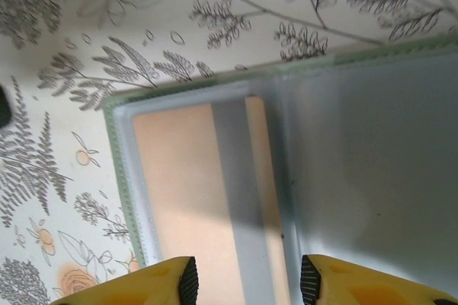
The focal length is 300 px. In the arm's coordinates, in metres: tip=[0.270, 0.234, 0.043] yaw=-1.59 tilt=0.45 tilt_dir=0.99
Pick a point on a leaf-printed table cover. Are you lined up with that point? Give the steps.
Leaf-printed table cover: at (85, 37)
Going straight down, the gripper lands at: (270, 238)
Gap right in the picture ≈ -0.089 m
Gap up in the picture ≈ 0.080 m
Picture right, in the arm's axes = (cos(yaw), sin(yaw)) = (cos(-1.59), sin(-1.59)) = (-0.019, -1.000)
Picture up, in the arm's axes = (-sin(yaw), cos(yaw)) = (1.000, -0.019)
Move = gap right × picture right + gap up × picture up = -0.089 × (-0.019, -1.000) + 0.080 × (1.000, -0.019) = (0.082, 0.087) m
New position = tip + move = (0.270, 0.234) + (0.082, 0.087) = (0.352, 0.321) m
Distance to move = √(0.082² + 0.087²) = 0.120 m
Lined up (within 0.02 m)? 0.120 ≥ 0.02, so no
